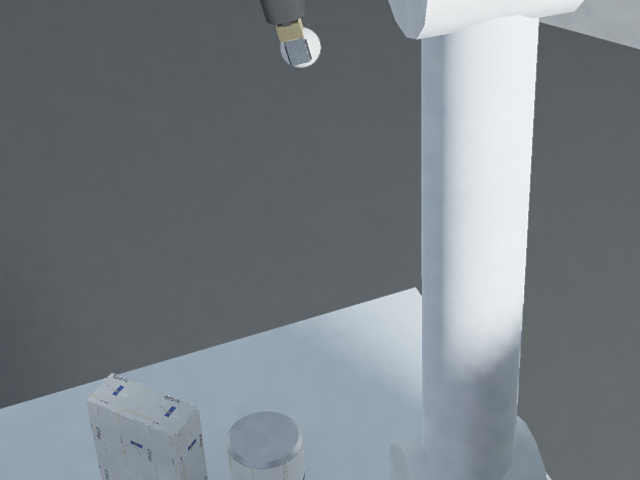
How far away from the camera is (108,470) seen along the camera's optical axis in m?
1.315

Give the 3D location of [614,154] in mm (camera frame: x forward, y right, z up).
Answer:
(3281, 706, 205)

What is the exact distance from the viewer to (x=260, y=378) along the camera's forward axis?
153.2 centimetres

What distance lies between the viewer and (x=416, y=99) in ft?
11.469

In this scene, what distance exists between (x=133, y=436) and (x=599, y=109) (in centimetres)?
239.8

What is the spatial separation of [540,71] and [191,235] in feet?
3.557

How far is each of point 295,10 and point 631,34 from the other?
96.02 inches

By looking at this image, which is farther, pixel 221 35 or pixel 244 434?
pixel 221 35

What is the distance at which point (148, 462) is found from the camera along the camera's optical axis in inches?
50.02

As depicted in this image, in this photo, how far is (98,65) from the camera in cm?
367.6

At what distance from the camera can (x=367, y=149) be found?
3.330 meters

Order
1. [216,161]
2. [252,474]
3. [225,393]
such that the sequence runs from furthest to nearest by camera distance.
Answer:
[216,161], [225,393], [252,474]

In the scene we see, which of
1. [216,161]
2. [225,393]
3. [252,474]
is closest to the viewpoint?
[252,474]

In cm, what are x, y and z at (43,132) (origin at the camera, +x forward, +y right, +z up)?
(343.4, -69.3, 27.0)

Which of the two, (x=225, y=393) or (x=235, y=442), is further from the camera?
(x=225, y=393)

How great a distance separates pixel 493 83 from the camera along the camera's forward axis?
0.889 meters

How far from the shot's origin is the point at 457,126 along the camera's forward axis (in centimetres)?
91.3

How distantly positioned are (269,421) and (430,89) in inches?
20.19

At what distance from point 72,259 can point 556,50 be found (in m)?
1.443

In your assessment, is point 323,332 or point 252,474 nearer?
point 252,474

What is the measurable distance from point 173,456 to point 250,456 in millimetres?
85

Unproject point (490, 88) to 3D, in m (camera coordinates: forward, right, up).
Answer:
(0.891, 0.111, 0.099)

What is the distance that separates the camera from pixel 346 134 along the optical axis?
3383 millimetres
